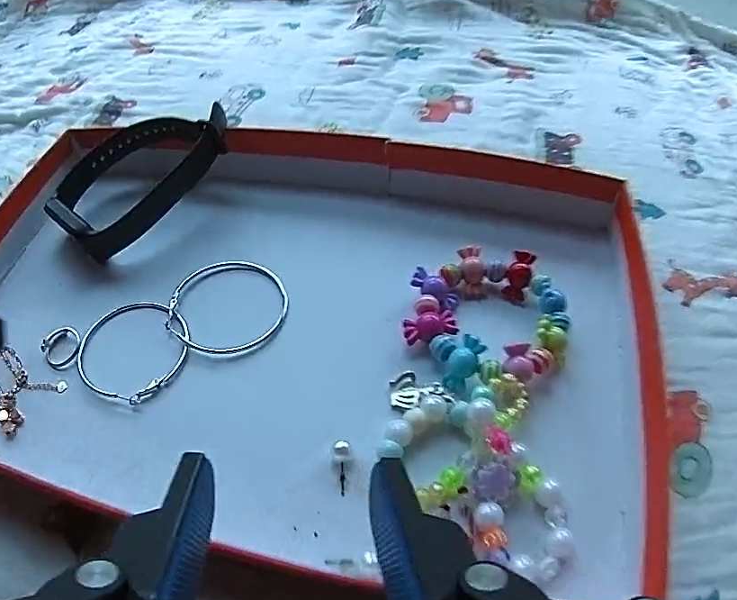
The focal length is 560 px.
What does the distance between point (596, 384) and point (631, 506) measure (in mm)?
52

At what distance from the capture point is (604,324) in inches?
8.63

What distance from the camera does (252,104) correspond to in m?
0.329

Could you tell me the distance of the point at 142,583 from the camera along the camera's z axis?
0.069m

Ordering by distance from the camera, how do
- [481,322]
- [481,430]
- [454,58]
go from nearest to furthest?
1. [481,430]
2. [481,322]
3. [454,58]

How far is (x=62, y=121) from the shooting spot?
331 millimetres

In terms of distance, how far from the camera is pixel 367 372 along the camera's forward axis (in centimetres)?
20.5

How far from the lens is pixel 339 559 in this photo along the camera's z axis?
0.161m

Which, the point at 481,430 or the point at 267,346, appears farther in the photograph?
the point at 267,346

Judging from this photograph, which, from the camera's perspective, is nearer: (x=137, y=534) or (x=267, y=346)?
(x=137, y=534)

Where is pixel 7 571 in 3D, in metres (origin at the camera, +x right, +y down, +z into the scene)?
(-0.125, 0.097, 0.148)

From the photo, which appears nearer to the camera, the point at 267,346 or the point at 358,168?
the point at 267,346

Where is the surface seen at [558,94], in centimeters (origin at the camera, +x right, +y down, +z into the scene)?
(13.0, -13.6, 33.7)

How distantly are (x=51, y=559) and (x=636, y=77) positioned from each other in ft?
1.479

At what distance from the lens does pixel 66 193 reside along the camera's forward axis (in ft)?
0.827

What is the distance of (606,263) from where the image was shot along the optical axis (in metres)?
0.241

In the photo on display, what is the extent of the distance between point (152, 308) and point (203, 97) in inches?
7.01

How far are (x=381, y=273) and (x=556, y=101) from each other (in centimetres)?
19.3

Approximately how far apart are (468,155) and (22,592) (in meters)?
0.258

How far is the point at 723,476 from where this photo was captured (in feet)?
0.576

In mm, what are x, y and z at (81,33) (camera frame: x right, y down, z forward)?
(-254, -251, 418)

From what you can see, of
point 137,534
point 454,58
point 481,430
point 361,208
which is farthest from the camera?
point 454,58

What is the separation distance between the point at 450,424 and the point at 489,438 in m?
0.022
